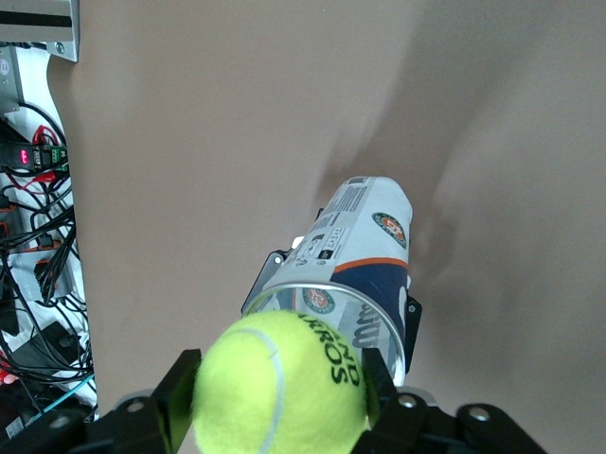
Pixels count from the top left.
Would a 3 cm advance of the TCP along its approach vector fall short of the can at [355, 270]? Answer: No.
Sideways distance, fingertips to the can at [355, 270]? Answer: It comes to 3.5 cm to the right.
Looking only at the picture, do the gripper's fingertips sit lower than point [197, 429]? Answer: No.
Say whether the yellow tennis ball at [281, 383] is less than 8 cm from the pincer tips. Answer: Yes.
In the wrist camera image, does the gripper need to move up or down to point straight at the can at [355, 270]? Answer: Up.
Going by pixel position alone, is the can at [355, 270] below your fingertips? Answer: No.
